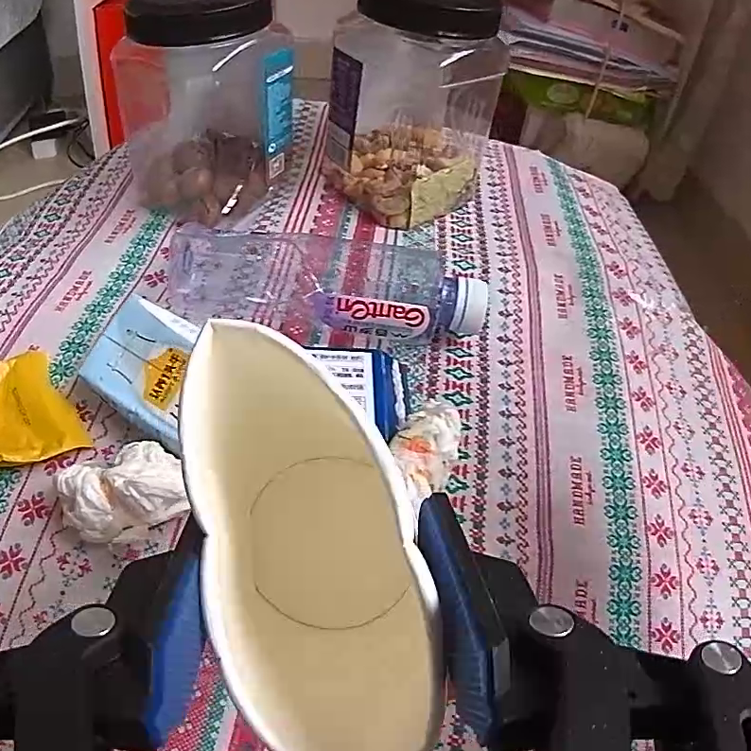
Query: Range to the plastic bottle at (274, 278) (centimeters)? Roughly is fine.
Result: 32 centimeters.
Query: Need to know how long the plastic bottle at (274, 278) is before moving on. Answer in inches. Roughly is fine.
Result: 7 inches.
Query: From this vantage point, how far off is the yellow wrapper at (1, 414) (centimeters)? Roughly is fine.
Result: 27 centimeters.
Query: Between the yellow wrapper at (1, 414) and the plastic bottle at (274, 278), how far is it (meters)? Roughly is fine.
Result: 0.17 meters.
